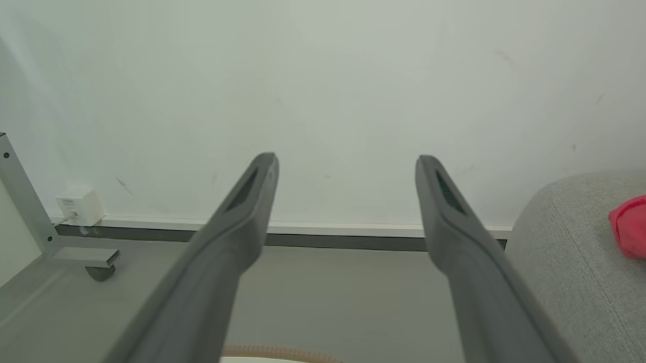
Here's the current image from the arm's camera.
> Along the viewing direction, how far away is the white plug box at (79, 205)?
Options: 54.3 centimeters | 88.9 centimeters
88.9 centimeters
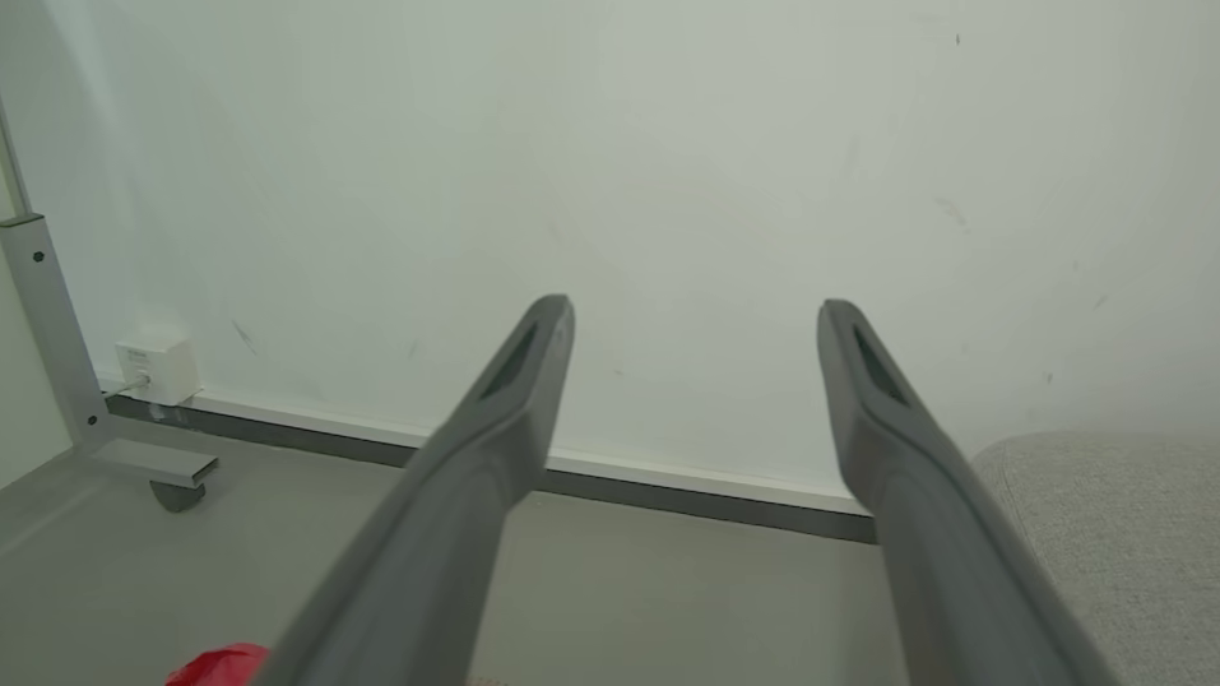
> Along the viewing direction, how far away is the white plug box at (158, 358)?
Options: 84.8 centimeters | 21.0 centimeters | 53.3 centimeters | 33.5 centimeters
84.8 centimeters
